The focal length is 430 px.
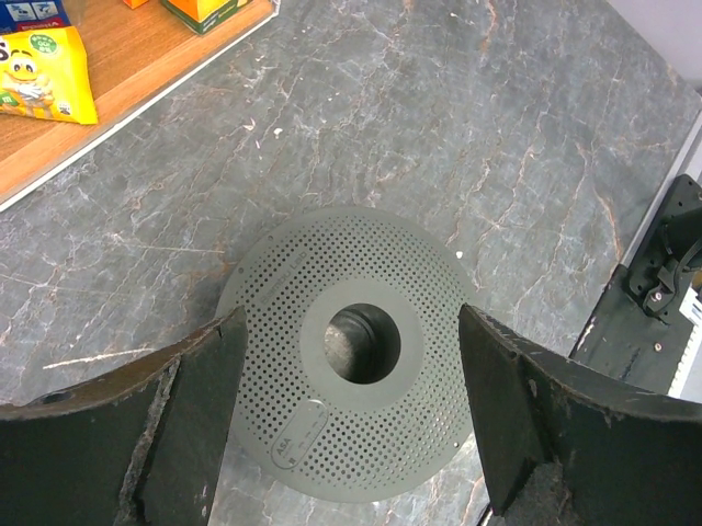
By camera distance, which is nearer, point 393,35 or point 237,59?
point 237,59

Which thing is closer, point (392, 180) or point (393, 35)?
point (392, 180)

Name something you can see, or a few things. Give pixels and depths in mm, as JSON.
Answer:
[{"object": "dark grey perforated spool", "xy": [362, 439], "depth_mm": 277}]

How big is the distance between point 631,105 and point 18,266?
673mm

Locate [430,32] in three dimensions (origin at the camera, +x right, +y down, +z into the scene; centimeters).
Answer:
(8.0, -25.7, 47.3)

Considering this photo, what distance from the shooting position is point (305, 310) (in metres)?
0.287

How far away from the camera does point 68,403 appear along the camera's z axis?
7.0cm

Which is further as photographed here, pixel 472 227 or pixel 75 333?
pixel 472 227

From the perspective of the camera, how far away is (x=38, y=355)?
291 millimetres

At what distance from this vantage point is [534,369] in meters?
0.090

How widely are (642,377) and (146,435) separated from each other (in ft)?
1.630

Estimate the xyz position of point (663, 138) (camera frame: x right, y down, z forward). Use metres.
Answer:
(0.395, -0.163, 0.551)

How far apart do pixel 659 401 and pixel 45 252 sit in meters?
0.365

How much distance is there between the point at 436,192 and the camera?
42.2cm

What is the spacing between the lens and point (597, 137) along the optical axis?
1.684 ft

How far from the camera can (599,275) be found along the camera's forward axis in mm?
460

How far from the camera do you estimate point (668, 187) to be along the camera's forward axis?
0.529 metres

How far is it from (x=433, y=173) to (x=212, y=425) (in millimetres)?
359
